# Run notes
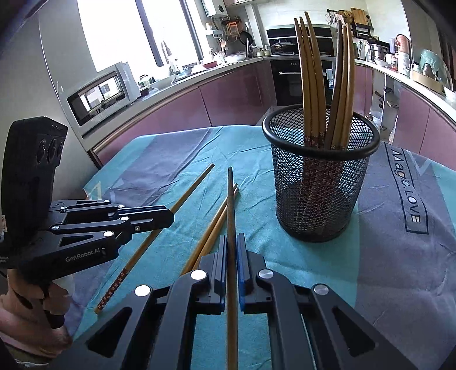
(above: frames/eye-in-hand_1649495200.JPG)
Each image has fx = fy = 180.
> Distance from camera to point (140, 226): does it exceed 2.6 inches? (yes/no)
Yes.
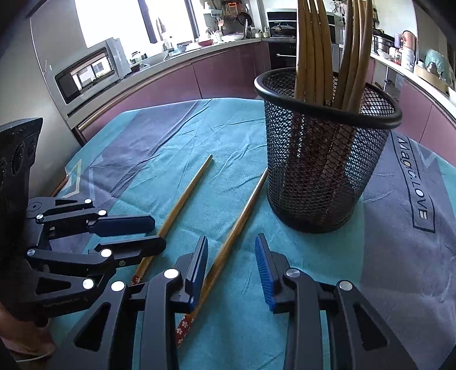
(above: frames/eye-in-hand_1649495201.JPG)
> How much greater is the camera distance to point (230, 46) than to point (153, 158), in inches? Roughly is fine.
Around 36 inches.
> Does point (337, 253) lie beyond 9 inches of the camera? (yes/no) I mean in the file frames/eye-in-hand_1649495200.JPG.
No.
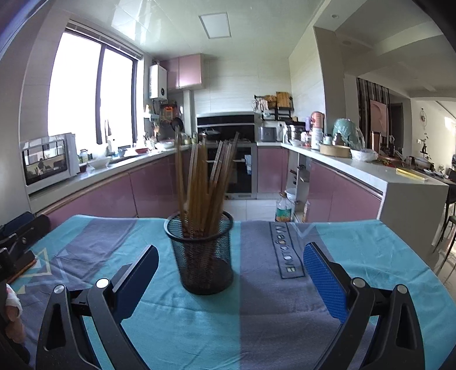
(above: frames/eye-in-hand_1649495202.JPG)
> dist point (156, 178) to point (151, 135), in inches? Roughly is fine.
Around 44 inches.
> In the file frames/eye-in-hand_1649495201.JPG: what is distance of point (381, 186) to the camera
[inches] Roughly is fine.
Around 5 inches.
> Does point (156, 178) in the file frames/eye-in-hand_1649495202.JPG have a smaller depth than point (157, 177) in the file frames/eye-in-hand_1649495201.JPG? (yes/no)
No.
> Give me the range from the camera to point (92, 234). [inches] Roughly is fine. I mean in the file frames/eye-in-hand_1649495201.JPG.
Around 6 inches.
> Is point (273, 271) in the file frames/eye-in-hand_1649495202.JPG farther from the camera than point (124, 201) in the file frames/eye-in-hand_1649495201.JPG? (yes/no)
Yes.
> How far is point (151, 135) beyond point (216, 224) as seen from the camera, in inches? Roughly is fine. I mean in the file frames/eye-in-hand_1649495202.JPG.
Around 81 inches.
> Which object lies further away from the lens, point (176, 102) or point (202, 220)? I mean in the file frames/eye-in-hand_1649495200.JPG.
Point (176, 102).
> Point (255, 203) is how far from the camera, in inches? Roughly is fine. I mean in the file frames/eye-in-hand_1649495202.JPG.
Around 93 inches.
